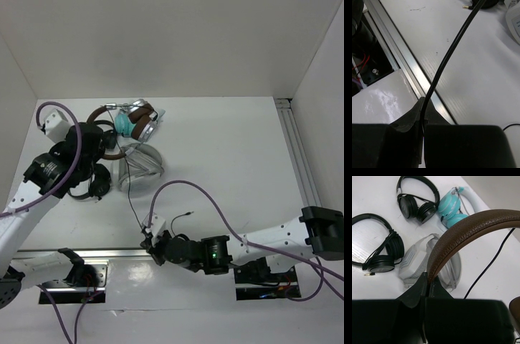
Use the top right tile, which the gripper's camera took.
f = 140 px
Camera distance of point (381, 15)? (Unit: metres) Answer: Roughly 0.355 m.
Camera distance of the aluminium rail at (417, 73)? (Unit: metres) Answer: Roughly 0.296 m.
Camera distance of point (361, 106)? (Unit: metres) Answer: Roughly 0.275 m.
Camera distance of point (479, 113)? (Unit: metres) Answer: Roughly 0.264 m.
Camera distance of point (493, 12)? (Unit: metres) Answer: Roughly 0.333 m.
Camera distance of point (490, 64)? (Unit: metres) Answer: Roughly 0.293 m.
